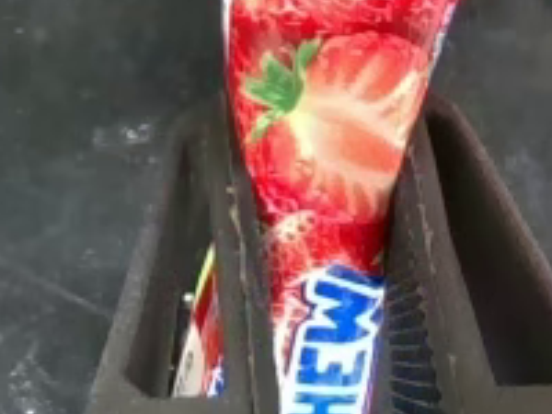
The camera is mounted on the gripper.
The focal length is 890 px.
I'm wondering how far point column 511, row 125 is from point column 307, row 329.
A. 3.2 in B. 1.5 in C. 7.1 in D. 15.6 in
A.
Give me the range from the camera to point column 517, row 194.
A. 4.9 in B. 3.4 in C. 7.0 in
C.
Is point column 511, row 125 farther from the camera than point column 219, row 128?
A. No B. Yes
B.
